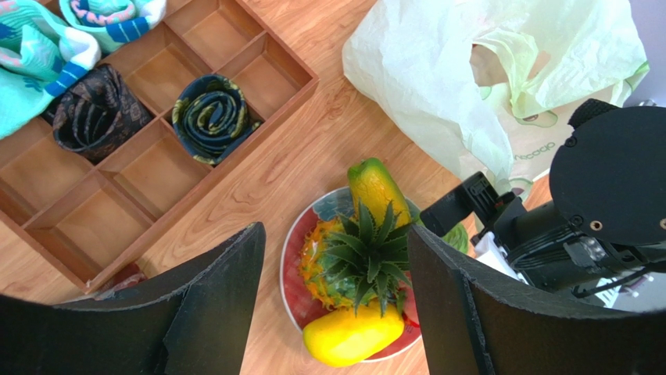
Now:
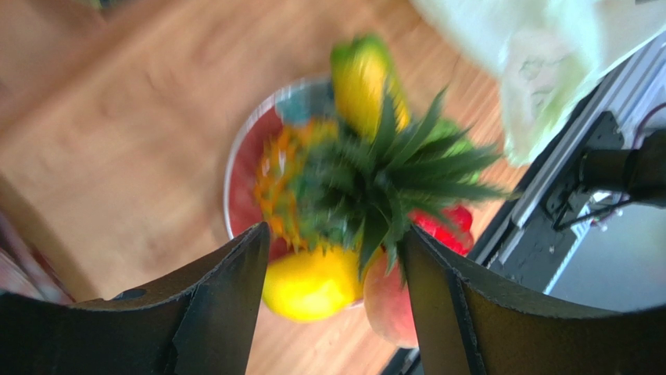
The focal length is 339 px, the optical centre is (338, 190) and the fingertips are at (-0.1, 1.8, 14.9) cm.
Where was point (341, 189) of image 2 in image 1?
[345, 259]
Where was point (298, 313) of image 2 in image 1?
[332, 358]
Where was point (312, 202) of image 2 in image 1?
[328, 269]
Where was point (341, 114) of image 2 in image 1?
[358, 211]
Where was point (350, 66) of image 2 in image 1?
[359, 179]
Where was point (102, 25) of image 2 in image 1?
[211, 170]
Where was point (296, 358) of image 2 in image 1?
out of view
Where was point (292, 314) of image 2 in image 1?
[328, 359]
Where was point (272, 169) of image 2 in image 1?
[308, 249]
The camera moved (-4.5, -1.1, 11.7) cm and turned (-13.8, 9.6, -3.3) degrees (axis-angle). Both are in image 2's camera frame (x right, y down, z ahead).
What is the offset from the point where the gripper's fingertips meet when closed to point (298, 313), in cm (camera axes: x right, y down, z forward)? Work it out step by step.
In image 1: (332, 358)
Lens distortion: small
With the camera's turn undone = (332, 358) rotated by (13.8, -9.6, 3.3) degrees = (270, 265)
Disparity in y = 265 − 313 = -48 px
Pixels from centre = 265 − 190 = 75 px
Depth = (focal length × move down − pixels from centre × move ahead) ÷ disparity = (339 × (-1.1) − 75 × 11.7) ÷ (-48) = (-372.9 − 877.5) ÷ (-48) = -1250.4 ÷ (-48) = 26.1 cm
Right of the camera = (x − centre x) × depth ÷ focal length = (298 − 338) × 26.1 ÷ 339 = -3.1 cm
Down from the camera = (y − centre y) × depth ÷ focal length = (313 − 190) × 26.1 ÷ 339 = 9.5 cm
From the fingertips = (right, down, depth) − fingertips = (-3.1, 9.5, 26.1) − (-0.1, 1.8, 14.9) = (-3.0, 7.7, 11.2) cm
Between the fingers? no
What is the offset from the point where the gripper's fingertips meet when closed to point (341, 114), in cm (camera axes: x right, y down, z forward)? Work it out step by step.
In image 1: (358, 211)
Lens distortion: small
With the camera's turn undone = (358, 211) rotated by (13.8, -9.6, 3.3) degrees = (302, 128)
Disparity in x = 302 − 341 = -39 px
Pixels from centre = 302 − 338 = -36 px
Depth = (focal length × move right − pixels from centre × move ahead) ÷ disparity = (339 × (-4.5) − (-36) × 11.7) ÷ (-39) = (-1525.5 − (-421.2)) ÷ (-39) = -1104.3 ÷ (-39) = 28.3 cm
Right of the camera = (x − centre x) × depth ÷ focal length = (341 − 338) × 28.3 ÷ 339 = 0.3 cm
Down from the camera = (y − centre y) × depth ÷ focal length = (114 − 190) × 28.3 ÷ 339 = -6.3 cm
From the fingertips = (right, down, depth) − fingertips = (0.3, -6.3, 28.3) − (-0.1, 1.8, 14.9) = (0.4, -8.1, 13.4) cm
Between the fingers? no
